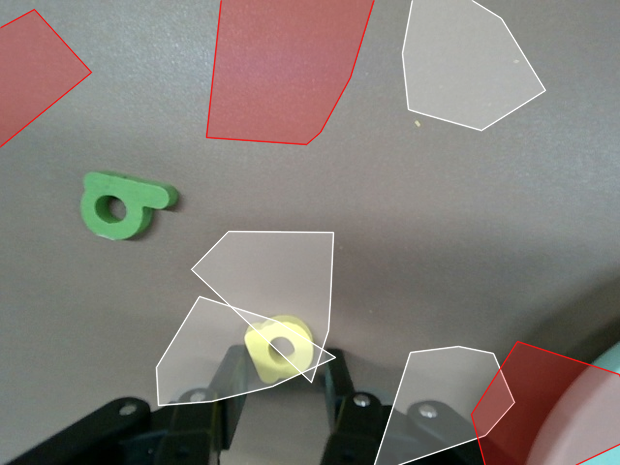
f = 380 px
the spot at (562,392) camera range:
15.4 cm
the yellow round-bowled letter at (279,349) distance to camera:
15.5 cm
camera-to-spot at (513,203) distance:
14.2 cm
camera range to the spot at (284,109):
13.9 cm
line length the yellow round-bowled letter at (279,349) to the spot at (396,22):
13.2 cm
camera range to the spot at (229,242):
14.8 cm
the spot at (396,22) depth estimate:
13.2 cm
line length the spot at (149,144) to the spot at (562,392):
19.4 cm
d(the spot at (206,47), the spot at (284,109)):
3.6 cm
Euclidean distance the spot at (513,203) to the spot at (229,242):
11.1 cm
